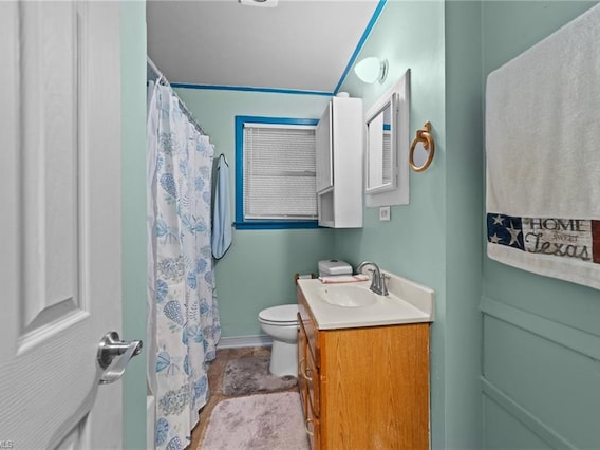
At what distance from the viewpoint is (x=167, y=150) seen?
4.67 ft

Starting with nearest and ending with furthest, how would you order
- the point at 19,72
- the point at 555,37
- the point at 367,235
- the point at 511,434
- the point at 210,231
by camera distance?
the point at 19,72 < the point at 555,37 < the point at 511,434 < the point at 367,235 < the point at 210,231

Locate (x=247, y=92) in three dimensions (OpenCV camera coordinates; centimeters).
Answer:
(-48, -122, 251)

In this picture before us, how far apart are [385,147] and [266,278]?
1.63 meters

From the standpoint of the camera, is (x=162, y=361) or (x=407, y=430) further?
(x=162, y=361)

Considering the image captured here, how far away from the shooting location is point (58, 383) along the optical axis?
1.26 ft

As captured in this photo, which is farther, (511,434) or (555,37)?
(511,434)

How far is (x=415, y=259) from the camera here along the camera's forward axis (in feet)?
4.04

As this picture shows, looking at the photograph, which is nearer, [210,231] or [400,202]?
[400,202]

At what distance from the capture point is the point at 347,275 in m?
1.94

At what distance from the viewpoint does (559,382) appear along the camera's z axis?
742 mm

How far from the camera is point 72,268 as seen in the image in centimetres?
43

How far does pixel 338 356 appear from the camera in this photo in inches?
39.5

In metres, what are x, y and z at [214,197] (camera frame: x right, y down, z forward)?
(-0.75, -0.25, 2.45)

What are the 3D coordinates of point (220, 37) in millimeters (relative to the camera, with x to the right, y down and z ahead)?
(-530, -1255, 1833)

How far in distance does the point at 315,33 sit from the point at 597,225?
181 centimetres

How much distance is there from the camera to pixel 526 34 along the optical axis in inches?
32.8

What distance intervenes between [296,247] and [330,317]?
1563 mm

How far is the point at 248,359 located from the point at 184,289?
1.15 metres

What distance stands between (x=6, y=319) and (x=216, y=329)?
7.23ft

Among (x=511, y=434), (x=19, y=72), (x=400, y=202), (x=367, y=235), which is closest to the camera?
(x=19, y=72)

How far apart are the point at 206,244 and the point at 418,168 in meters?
1.59

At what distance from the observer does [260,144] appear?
256 centimetres
